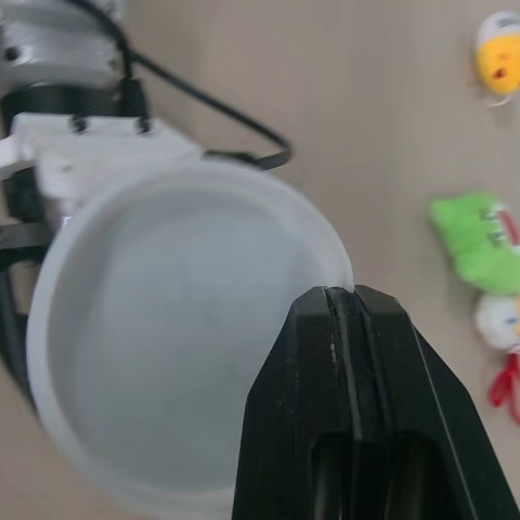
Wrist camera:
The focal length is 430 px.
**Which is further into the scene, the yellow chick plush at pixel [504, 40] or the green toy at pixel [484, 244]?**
the yellow chick plush

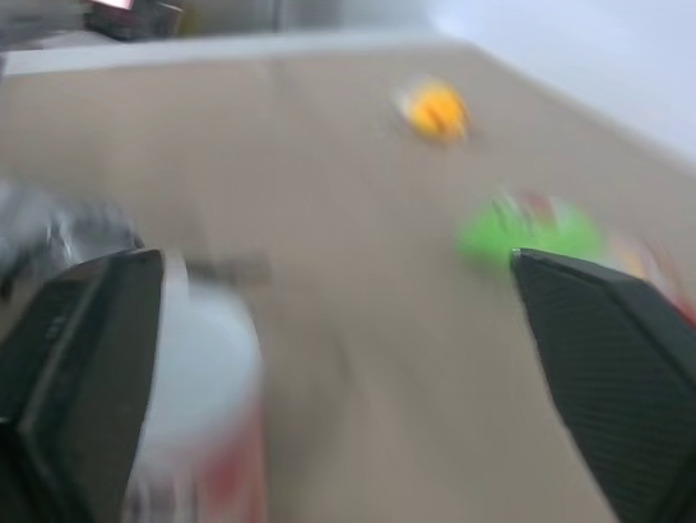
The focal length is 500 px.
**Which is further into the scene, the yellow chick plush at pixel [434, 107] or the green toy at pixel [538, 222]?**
the yellow chick plush

